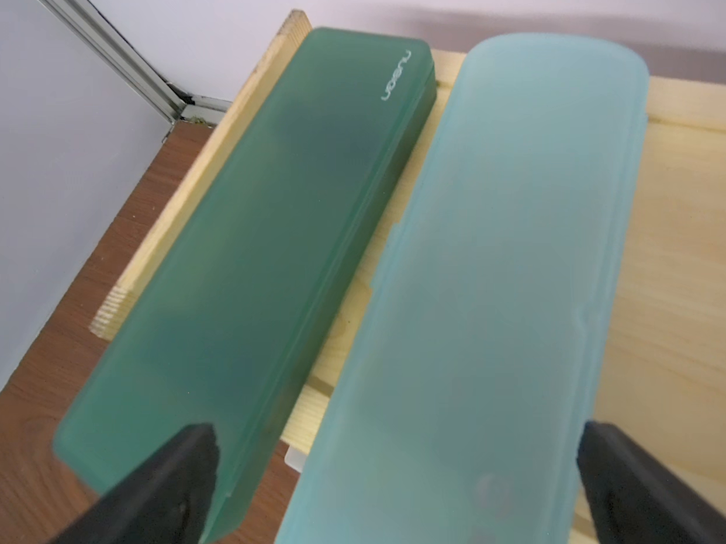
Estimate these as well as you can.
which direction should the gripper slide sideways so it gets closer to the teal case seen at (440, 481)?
right
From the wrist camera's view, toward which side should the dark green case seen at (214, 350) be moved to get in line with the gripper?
right
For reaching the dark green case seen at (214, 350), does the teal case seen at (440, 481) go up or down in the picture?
up
